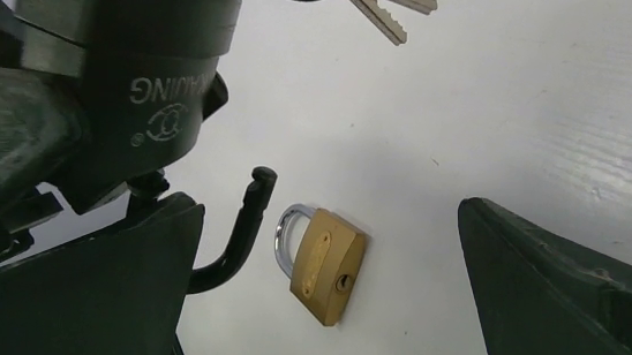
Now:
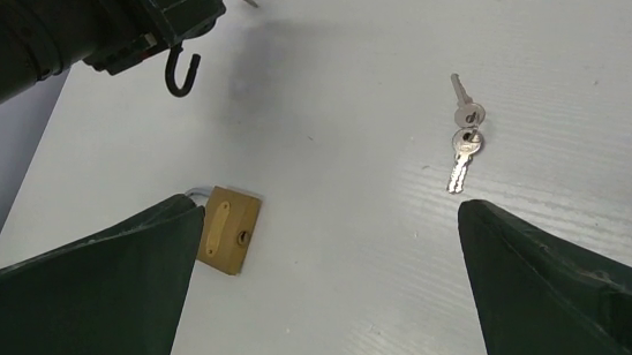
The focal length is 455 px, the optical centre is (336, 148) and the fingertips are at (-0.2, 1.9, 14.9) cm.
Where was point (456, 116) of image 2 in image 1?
out of view
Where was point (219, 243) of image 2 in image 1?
[316, 284]
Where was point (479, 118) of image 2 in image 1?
out of view
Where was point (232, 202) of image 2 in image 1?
[333, 234]
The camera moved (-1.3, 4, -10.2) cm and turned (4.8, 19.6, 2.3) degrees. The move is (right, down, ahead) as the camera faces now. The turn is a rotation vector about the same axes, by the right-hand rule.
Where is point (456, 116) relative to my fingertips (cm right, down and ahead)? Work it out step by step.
Match in image 1: out of view, so can't triangulate
Depth ≈ 31.1 cm
Right of the camera = (x - centre x) · depth / focal length = (456 - 336) · 31.1 / 455 = 8.2 cm
Down from the camera = (y - centre y) · depth / focal length = (116 - 148) · 31.1 / 455 = -2.2 cm
From the fingertips = (right, down, depth) - fingertips = (8.2, -2.2, 31.1) - (-0.2, 1.9, 14.9) = (8.4, -4.1, 16.2) cm
Is that point where the fingertips would close? no
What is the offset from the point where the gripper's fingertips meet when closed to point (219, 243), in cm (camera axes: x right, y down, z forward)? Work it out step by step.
Match in image 1: (316, 284)
Lens distortion: small
Without the rotation = (316, 284) rotated by (-4.8, -19.6, -2.3) degrees = (155, 344)
Shift in y = 344 - 243 = 101 px
Pixels from centre = 344 - 148 = 196 px
Depth = (focal length · move down - pixels from centre · move ahead) / shift = (455 · 4 - 196 · (-10.2)) / 101 = (1820 - (-1999.2)) / 101 = 3819.2 / 101 = 37.8 cm
Right of the camera = (x - centre x) · depth / focal length = (219 - 336) · 37.8 / 455 = -9.7 cm
Down from the camera = (y - centre y) · depth / focal length = (243 - 148) · 37.8 / 455 = 7.9 cm
From the fingertips = (right, down, depth) - fingertips = (-9.7, 7.9, 37.8) - (-0.2, 1.9, 14.9) = (-9.5, 6.0, 22.9) cm
Is that point where the fingertips would close? no
